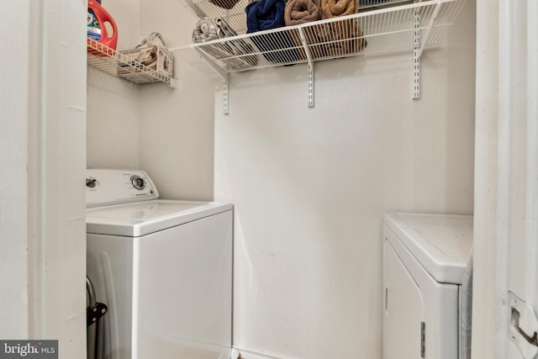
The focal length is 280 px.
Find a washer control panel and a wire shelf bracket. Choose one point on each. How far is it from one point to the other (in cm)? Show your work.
Washer control panel: pixel (118, 187), depth ≈ 123.3 cm
Wire shelf bracket: pixel (221, 75), depth ≈ 123.7 cm
Difference across the image ≈ 66.0 cm
Depth difference = 123.7 - 123.3 = 0.4 cm
Straight-line distance = sqrt(difference across the image^2 + depth difference^2) = sqrt(66.0^2 + 0.4^2) = 66.0 cm
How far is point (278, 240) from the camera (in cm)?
122.0
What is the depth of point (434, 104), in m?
1.055
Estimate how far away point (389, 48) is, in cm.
108.8
